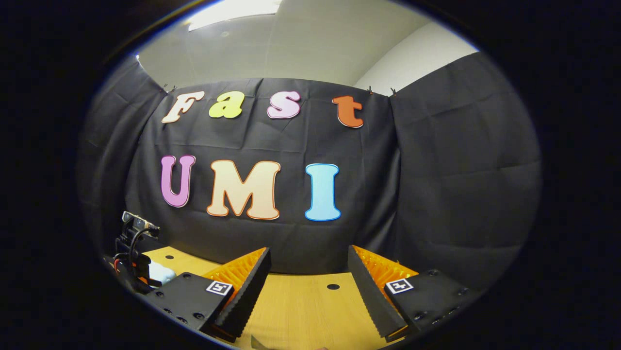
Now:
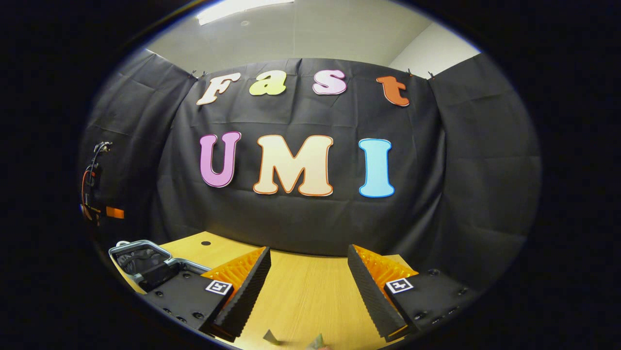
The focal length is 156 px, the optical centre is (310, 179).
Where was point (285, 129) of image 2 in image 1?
[237, 154]
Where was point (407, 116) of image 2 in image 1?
[359, 138]
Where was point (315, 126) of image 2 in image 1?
[264, 152]
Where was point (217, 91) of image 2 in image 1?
[181, 110]
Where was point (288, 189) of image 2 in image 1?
[237, 212]
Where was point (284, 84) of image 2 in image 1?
[241, 107]
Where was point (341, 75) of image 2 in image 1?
[297, 97]
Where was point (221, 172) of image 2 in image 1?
[178, 193]
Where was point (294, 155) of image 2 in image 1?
[243, 180]
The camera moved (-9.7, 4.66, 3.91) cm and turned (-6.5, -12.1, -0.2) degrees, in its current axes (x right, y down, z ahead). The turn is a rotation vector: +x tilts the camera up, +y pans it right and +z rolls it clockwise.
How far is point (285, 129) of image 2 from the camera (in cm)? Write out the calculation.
Match in image 1: (237, 154)
Lens distortion: too large to triangulate
Depth by eye ≈ 72.6 cm
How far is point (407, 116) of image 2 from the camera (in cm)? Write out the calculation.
Match in image 1: (359, 138)
Lens distortion: too large to triangulate
Depth by eye ≈ 69.6 cm
